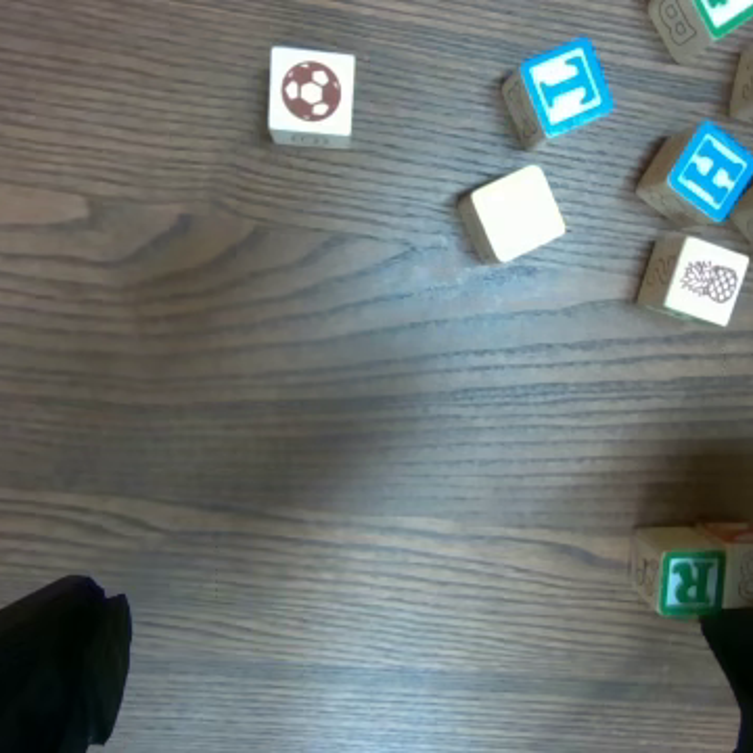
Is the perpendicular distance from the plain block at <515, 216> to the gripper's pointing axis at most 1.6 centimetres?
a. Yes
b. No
b.
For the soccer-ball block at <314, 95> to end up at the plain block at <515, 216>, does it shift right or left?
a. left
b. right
b.
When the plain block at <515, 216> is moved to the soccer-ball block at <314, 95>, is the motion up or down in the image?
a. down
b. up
b.
